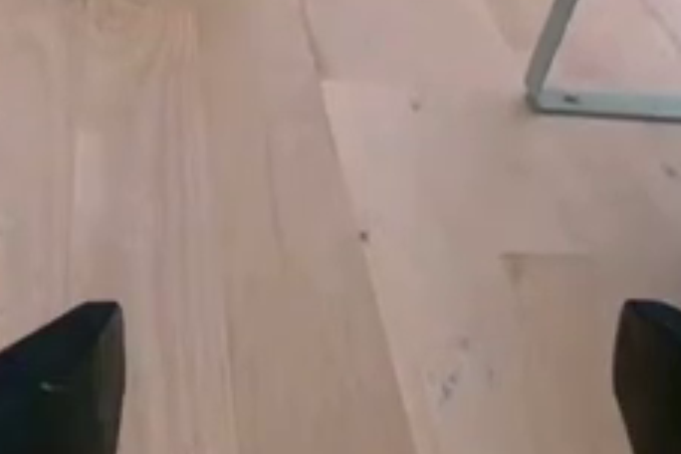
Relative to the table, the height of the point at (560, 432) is 0.0 centimetres.
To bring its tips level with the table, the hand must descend 13.0 centimetres.
